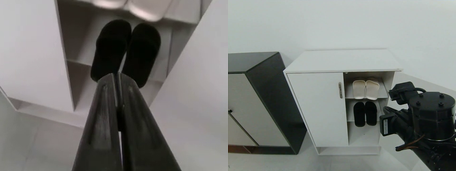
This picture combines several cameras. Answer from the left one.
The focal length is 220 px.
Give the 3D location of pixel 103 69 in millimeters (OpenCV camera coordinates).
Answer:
(-33, -49, 667)

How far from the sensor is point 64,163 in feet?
2.918

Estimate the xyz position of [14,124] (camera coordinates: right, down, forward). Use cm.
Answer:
(-44.4, 17.4, 95.3)

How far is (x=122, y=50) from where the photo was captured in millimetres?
685

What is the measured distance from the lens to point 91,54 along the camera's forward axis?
27.83 inches

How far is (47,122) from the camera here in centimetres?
95.9

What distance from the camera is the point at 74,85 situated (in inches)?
35.52

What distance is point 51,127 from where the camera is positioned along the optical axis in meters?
0.949

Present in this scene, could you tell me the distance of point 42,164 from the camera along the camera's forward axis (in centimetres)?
88.2

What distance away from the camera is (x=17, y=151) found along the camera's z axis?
2.965ft

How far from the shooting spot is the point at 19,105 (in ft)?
3.222

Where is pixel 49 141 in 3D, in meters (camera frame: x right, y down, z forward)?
(-0.280, 0.241, 0.928)
